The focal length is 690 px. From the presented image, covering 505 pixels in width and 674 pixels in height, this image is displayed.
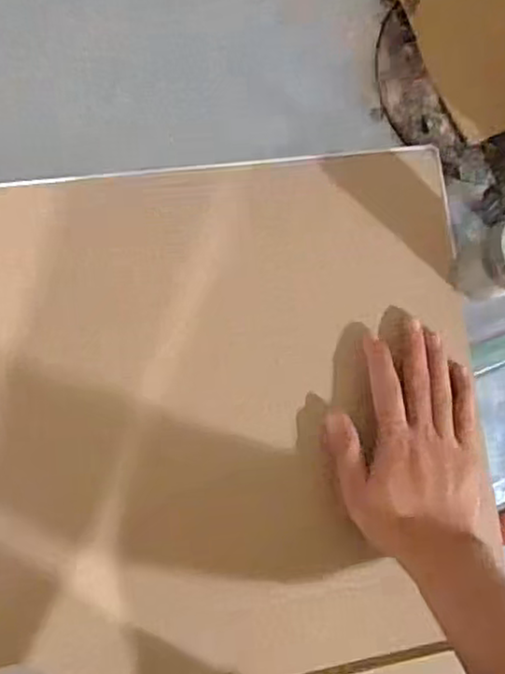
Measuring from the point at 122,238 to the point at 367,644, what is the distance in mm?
376

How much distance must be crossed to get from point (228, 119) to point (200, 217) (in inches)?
3.55

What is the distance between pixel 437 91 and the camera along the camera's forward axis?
637mm

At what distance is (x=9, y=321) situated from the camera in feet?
1.808

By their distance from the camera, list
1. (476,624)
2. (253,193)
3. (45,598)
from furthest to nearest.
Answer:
(253,193) → (45,598) → (476,624)

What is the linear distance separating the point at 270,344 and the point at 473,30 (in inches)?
13.00

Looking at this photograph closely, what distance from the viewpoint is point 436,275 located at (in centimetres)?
60.3

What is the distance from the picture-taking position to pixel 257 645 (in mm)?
535

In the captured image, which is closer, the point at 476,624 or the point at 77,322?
the point at 476,624

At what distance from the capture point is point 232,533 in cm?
55.4

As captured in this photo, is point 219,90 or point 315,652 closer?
point 315,652

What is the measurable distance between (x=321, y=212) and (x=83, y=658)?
0.408 m

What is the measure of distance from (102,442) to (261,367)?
14.4 cm

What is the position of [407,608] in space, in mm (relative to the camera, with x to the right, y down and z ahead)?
(119, 208, 513)

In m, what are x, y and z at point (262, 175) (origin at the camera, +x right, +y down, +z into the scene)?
(0.009, -0.132, 0.591)

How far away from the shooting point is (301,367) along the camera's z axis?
581 millimetres

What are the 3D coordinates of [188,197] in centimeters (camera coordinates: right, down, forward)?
(-5.3, -11.3, 58.5)

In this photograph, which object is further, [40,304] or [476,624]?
[40,304]

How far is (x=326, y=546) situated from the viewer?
54.7cm

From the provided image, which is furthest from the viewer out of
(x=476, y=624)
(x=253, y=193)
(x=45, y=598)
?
(x=253, y=193)

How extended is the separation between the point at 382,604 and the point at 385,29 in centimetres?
48.9

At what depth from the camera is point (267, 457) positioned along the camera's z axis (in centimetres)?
56.5

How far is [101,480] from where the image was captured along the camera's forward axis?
1.791 feet
